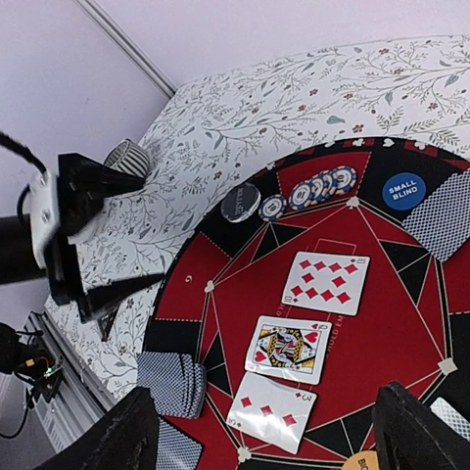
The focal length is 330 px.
- Along the approach vector, what's the offset from the TCP to the blue disc @ (403, 190) in m? Return JSON.
- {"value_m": 0.257}
- The blue disc @ (403, 190), left of the hand or right of it? Return JSON.
- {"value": "right"}
